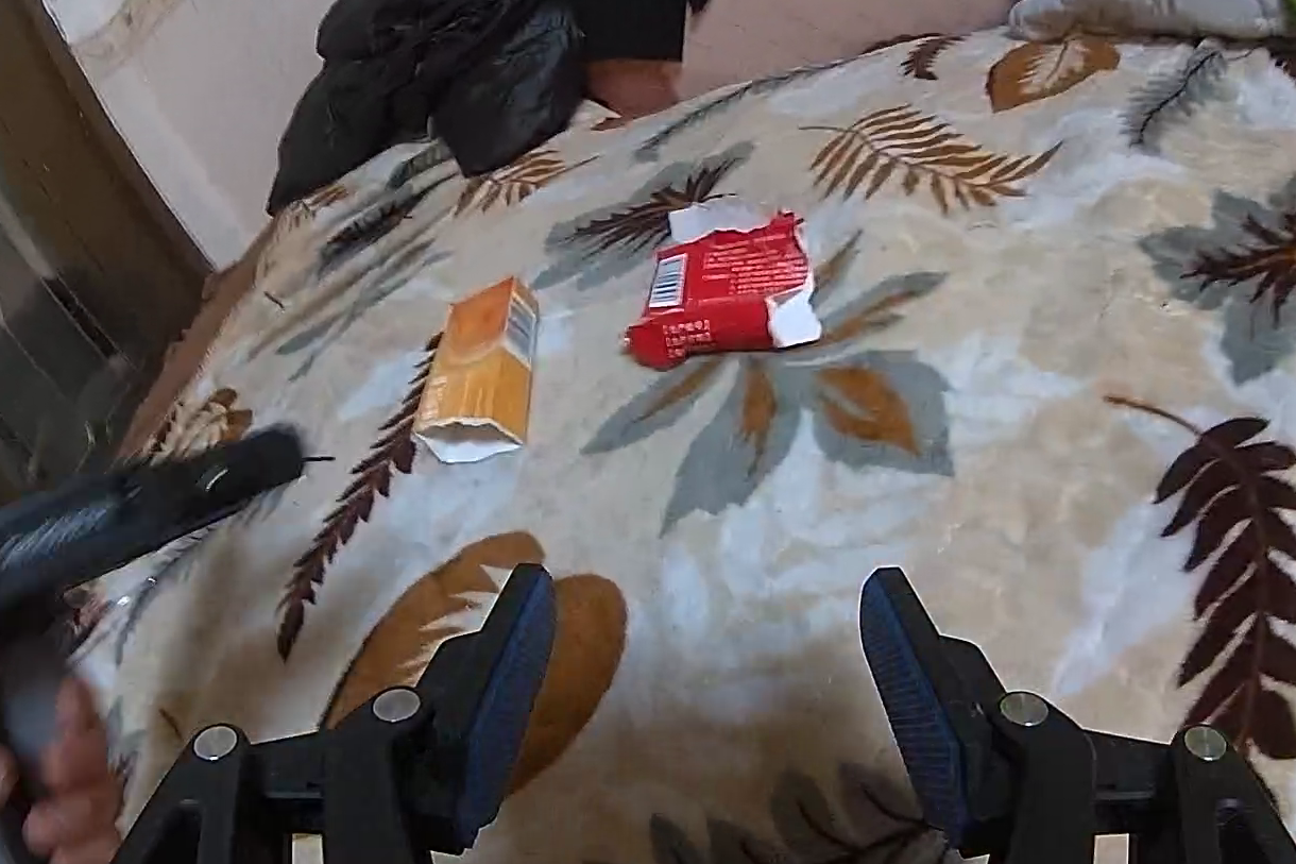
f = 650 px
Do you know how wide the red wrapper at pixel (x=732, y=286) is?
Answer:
approximately 3.1 in
